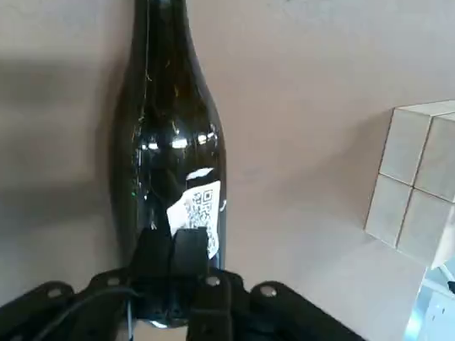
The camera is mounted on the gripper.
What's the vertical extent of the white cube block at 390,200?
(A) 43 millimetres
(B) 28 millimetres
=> (A)
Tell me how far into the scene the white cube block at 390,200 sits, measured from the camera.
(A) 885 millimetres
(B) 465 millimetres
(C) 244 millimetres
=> (B)
